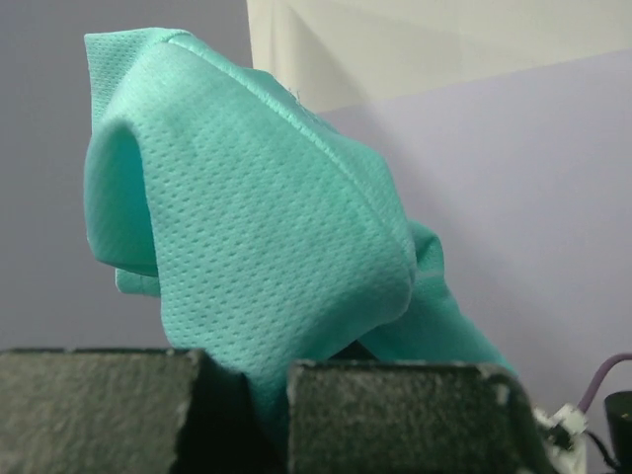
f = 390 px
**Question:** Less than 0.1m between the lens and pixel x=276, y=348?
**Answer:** Yes

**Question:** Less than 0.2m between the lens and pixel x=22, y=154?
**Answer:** No

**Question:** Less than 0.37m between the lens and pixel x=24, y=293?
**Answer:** No

